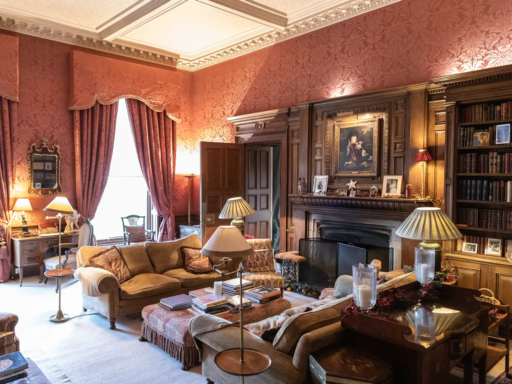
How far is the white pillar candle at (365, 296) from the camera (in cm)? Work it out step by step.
Opposite edges: (364, 284), (364, 310)
Real size ≈ 16.6 cm
Apparent size = 310 − 284 = 26 px
Focal length ≈ 400 px
Depth = focal length × real size ÷ apparent size = 400 × 16.6 ÷ 26 = 255.4 cm
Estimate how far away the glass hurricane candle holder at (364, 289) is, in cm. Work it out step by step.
Opposite edges: (364, 264), (364, 310)
Real size ≈ 30.4 cm
Apparent size = 310 − 264 = 46 px
Depth = focal length × real size ÷ apparent size = 400 × 30.4 ÷ 46 = 264.3 cm
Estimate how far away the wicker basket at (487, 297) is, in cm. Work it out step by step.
Opposite edges: (476, 297), (500, 304)
Real size ≈ 25.8 cm
Apparent size = √((500 − 476)² + (304 − 297)²) = 25 px
Depth = focal length × real size ÷ apparent size = 400 × 25.8 ÷ 25 = 412.8 cm
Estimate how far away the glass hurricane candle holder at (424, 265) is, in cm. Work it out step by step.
Opposite edges: (425, 247), (424, 284)
Real size ≈ 28.5 cm
Apparent size = √((425 − 424)² + (284 − 247)²) = 37 px
Depth = focal length × real size ÷ apparent size = 400 × 28.5 ÷ 37 = 308.1 cm
